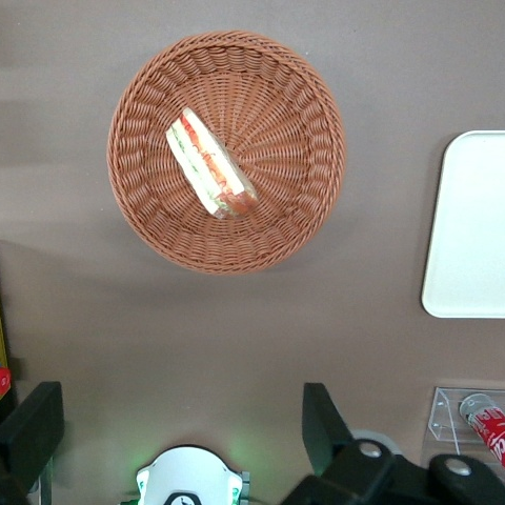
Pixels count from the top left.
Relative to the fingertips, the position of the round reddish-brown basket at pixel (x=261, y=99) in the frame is higher.
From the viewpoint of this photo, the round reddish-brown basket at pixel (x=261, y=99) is 515 millimeters away.
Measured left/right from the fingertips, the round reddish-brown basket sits 71 millimeters right.
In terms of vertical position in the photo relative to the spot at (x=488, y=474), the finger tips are further up.
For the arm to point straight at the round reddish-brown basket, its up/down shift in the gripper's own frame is 191 millimeters up.
